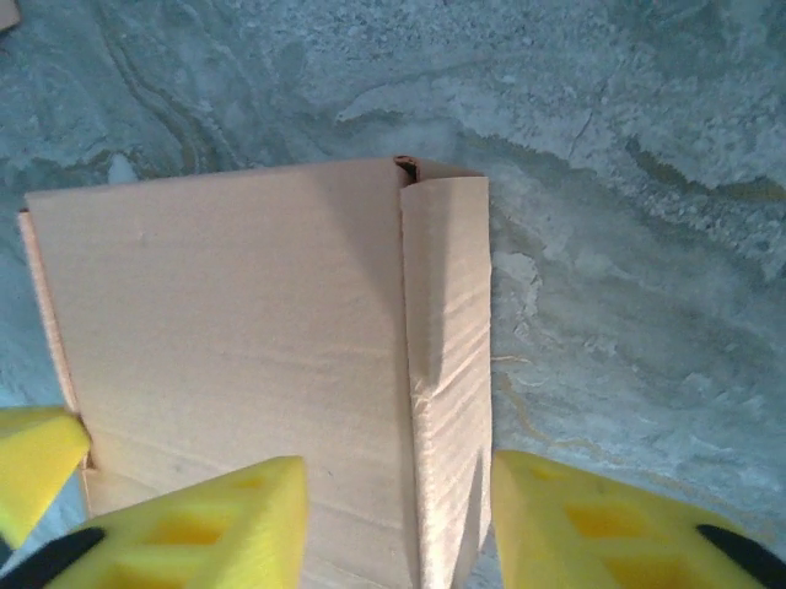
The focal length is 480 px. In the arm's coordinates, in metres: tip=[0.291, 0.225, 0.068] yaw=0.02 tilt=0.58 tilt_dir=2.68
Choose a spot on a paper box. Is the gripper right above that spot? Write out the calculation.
Paper box: at (241, 318)
Spot straight below the gripper: (428, 448)
Offset right in the image ≈ -0.052 m
Offset up in the image ≈ 0.024 m
Image right, in the arm's axes = (cos(yaw), sin(yaw)) = (cos(0.02), sin(0.02)) = (1.000, 0.020)
Image up, in the arm's axes = (-sin(yaw), cos(yaw)) = (-0.020, 1.000)
Move = offset right × image right + offset up × image up = -0.052 × (1.000, 0.020) + 0.024 × (-0.020, 1.000) = (-0.052, 0.023) m
Goal = tip + move = (0.291, 0.225) + (-0.052, 0.023) = (0.239, 0.248) m
Length of the move = √((-0.052)² + 0.023²) = 0.057 m
Lined up (within 0.02 m)? 0.057 ≥ 0.02, so no
